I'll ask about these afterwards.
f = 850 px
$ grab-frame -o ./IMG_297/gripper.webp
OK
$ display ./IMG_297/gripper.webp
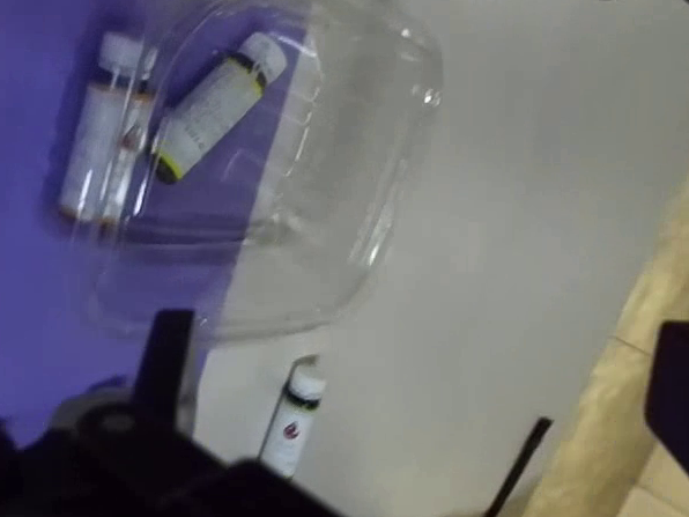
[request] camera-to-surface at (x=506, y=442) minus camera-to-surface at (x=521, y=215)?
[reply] 8.7 inches.
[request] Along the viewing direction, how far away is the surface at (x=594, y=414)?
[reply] 171.8 inches.
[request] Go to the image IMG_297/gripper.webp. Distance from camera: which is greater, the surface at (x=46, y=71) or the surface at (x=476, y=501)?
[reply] The surface at (x=476, y=501).
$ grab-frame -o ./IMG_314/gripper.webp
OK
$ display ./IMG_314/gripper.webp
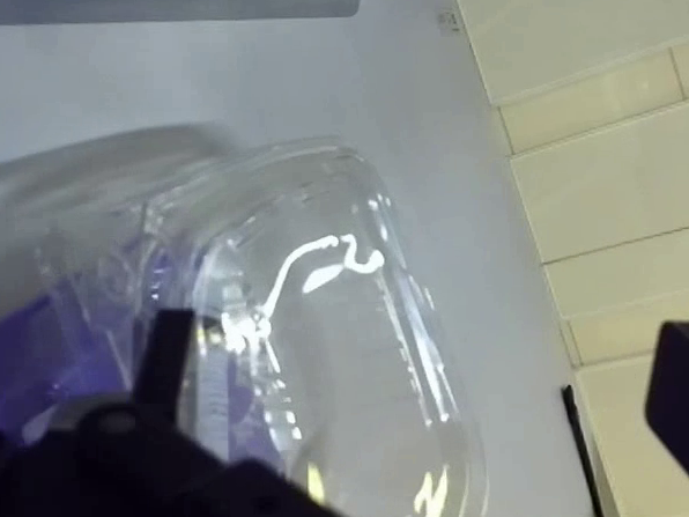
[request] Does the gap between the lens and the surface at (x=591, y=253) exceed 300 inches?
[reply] No.
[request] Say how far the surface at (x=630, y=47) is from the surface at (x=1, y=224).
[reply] 185.1 inches.
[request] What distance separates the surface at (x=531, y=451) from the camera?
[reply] 28.5 inches.
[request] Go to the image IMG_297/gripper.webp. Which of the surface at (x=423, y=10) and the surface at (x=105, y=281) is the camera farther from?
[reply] The surface at (x=423, y=10).
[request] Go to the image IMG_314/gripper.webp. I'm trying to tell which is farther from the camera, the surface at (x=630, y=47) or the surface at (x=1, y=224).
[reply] The surface at (x=630, y=47).
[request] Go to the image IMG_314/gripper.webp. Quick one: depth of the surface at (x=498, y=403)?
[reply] 26.4 inches.
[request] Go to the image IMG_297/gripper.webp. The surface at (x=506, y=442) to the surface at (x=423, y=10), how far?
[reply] 22.3 inches.
